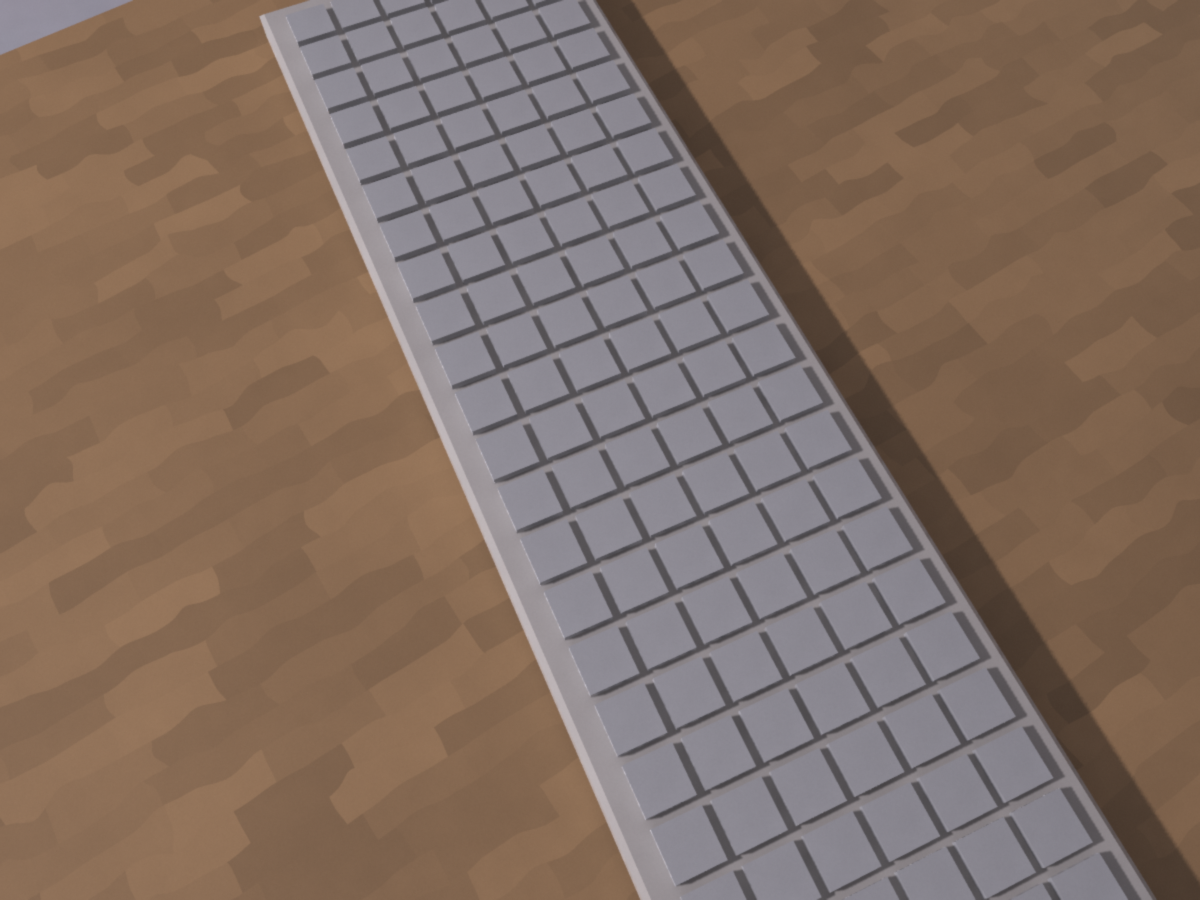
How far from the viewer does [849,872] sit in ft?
0.954

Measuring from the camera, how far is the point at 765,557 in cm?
33.3

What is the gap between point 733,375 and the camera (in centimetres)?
35.8

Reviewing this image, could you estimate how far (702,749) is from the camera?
305 mm

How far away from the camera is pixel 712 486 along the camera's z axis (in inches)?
13.39

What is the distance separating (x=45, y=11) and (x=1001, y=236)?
1.616m

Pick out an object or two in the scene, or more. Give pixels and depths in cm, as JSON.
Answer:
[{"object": "keyboard", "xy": [677, 480], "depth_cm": 34.1}]

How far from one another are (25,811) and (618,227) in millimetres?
269

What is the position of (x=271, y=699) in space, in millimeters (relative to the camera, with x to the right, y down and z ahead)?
(-102, 77, 327)

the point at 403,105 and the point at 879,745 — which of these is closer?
the point at 879,745

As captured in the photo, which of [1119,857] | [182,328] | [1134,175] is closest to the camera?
[1119,857]

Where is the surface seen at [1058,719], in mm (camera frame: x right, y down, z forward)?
(142, 83, 326)

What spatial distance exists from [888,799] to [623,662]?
84mm

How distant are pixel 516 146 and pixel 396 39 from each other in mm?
77

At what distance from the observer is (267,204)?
0.408 m

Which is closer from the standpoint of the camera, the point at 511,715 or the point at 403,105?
the point at 511,715

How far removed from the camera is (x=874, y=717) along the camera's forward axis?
12.28 inches

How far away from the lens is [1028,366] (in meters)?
0.379
